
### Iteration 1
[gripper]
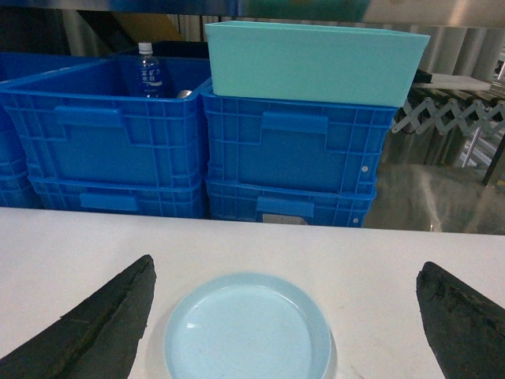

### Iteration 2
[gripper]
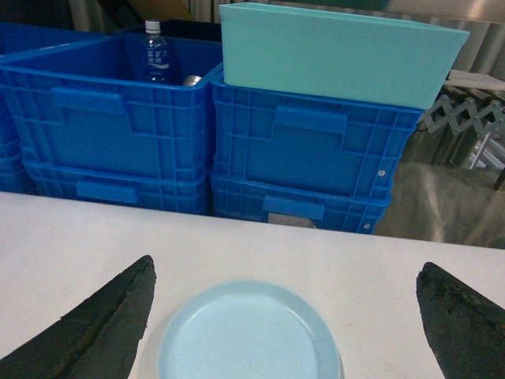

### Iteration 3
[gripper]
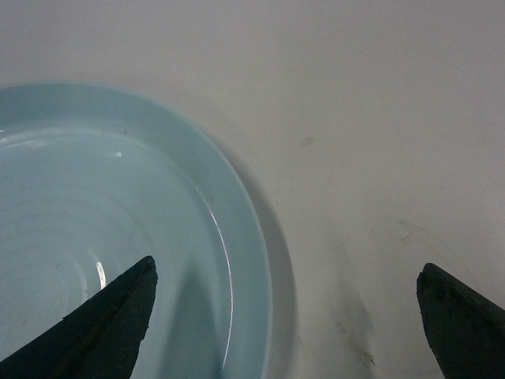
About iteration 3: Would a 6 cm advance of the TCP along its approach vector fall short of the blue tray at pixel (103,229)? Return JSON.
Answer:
{"estimate": false}
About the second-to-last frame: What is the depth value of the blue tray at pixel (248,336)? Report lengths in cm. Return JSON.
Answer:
{"estimate_cm": 35.6}
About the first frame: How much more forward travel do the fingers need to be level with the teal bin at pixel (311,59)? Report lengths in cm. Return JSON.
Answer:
{"estimate_cm": 42.0}
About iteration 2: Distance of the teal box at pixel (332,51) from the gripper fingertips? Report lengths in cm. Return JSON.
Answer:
{"estimate_cm": 38.9}
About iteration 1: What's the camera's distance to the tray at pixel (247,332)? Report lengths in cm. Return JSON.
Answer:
{"estimate_cm": 37.2}
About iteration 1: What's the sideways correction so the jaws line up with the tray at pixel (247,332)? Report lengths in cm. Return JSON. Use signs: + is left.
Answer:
{"left_cm": 2.2}
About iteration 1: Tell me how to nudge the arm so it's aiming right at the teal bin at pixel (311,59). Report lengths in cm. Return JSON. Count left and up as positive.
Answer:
{"left_cm": -6.3, "up_cm": 1.4}
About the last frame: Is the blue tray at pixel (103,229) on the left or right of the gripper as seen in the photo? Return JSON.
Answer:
{"estimate": "left"}
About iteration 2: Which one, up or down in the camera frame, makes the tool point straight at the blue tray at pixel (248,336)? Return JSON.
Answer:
{"estimate": "down"}
